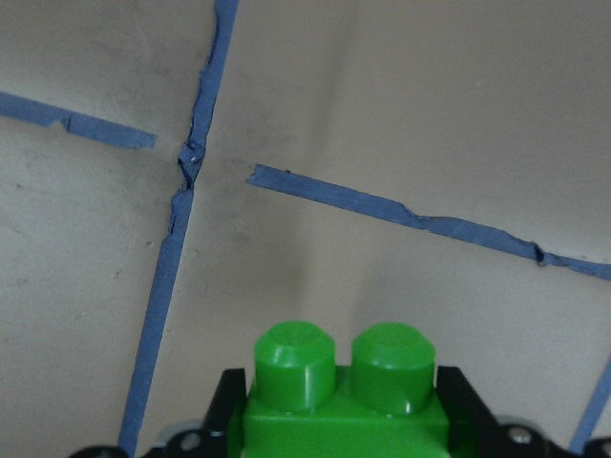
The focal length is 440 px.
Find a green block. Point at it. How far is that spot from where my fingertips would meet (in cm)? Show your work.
Where the fingertips would meet: at (341, 391), depth ~ 16.0 cm
Green block: at (323, 415), depth ~ 13.6 cm
Forward = object depth - fingertip depth = 13.6 - 16.0 = -2.4 cm
Right of the fingertips ~ -0.7 cm
Down from the fingertips ~ -0.2 cm
Distance = sqrt(forward**2 + right**2 + down**2) = sqrt((-2.4)**2 + (-0.7)**2 + (-0.2)**2) = 2.5 cm
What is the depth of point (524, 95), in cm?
22.6
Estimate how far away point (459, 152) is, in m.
0.23
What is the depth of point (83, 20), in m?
0.21
